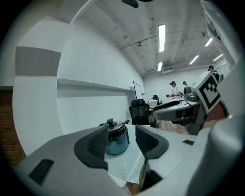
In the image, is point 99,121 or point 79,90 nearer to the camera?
point 79,90

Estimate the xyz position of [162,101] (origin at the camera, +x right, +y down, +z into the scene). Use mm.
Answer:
(3146, 336, 4001)

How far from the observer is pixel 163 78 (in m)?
4.336

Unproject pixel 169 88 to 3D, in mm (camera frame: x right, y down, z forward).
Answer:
(3956, -758, 3963)

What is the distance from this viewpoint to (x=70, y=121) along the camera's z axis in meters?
0.489

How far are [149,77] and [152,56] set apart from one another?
2.434 metres

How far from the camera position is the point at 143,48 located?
211.1 cm

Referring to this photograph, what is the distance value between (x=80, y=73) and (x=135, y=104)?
136.7cm

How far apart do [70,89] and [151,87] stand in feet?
17.686

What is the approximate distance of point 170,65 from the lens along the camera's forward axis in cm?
350.8

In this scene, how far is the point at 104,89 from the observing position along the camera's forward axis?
1061 millimetres

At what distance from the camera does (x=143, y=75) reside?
4988 mm

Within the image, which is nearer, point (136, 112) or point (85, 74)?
point (85, 74)

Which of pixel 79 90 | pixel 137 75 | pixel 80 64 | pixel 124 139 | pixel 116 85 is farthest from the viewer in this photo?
pixel 137 75

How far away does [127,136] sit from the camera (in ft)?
1.397

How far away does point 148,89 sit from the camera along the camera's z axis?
16.098 feet

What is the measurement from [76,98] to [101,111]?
420 mm

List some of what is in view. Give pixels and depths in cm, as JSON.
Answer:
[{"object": "distant cooker", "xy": [115, 141], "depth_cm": 33.3}]
